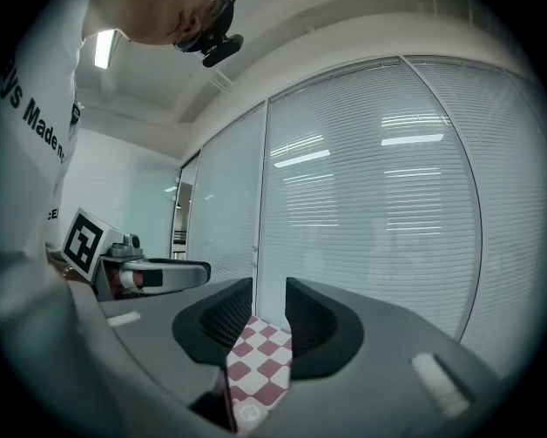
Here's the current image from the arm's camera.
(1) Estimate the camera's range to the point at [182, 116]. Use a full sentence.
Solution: The range from the camera to the point at [182, 116] is 1.972 metres.
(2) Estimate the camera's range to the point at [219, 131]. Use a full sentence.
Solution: The range from the camera to the point at [219, 131] is 1.319 metres.
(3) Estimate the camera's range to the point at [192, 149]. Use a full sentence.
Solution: The range from the camera to the point at [192, 149] is 1.856 metres.
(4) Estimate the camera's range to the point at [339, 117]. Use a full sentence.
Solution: The range from the camera to the point at [339, 117] is 0.593 metres.
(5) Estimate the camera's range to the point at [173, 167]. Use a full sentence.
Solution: The range from the camera to the point at [173, 167] is 2.066 metres.
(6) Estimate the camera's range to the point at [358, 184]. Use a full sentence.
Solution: The range from the camera to the point at [358, 184] is 0.528 metres.
